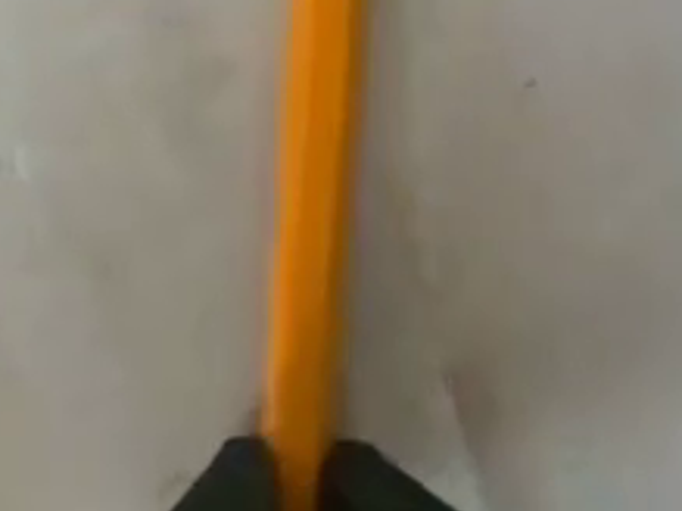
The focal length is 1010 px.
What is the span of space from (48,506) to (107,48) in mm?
48

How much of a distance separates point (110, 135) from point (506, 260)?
0.137 feet

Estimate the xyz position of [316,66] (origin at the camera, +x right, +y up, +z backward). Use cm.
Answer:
(-0.3, 1.8, -10.0)

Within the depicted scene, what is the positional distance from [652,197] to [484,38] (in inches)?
0.92

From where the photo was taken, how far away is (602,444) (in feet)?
0.36

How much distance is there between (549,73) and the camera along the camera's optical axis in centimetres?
10.2

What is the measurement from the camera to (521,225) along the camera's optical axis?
105mm

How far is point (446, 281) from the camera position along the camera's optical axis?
10.5 cm

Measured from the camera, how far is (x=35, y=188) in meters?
0.10

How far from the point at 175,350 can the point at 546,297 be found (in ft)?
0.13

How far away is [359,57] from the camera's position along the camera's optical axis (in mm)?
101

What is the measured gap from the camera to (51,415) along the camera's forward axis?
0.337ft

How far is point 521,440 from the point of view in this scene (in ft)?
0.35

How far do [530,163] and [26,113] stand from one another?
0.05 meters

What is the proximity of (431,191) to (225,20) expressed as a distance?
0.087ft

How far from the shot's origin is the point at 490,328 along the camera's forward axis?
106mm

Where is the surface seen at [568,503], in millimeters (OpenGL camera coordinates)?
(24, -27, -110)

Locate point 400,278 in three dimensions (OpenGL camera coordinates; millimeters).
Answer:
(6, -2, -104)
